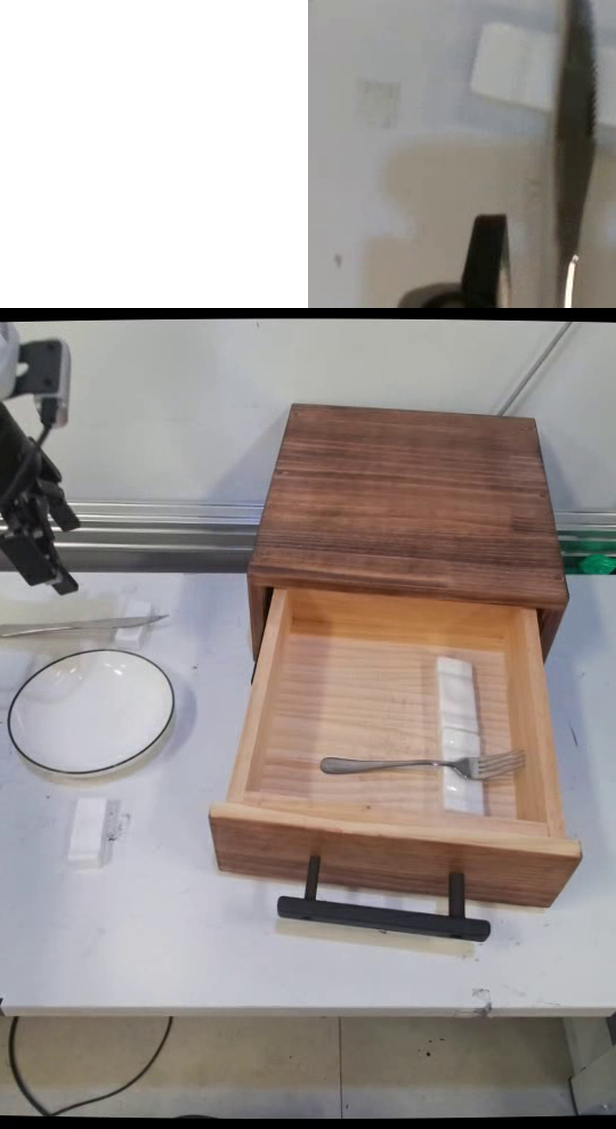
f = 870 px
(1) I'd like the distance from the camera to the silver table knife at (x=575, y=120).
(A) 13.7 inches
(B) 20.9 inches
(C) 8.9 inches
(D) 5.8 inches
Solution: (A) 13.7 inches
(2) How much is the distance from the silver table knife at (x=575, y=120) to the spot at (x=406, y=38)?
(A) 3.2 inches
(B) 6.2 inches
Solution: (A) 3.2 inches
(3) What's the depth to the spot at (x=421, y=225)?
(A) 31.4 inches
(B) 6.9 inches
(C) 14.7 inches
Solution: (C) 14.7 inches
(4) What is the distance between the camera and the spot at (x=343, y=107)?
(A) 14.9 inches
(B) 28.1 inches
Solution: (A) 14.9 inches
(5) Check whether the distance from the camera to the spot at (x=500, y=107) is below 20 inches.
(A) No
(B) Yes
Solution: (B) Yes
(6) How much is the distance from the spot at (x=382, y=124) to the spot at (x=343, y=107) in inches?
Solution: 0.7 inches.
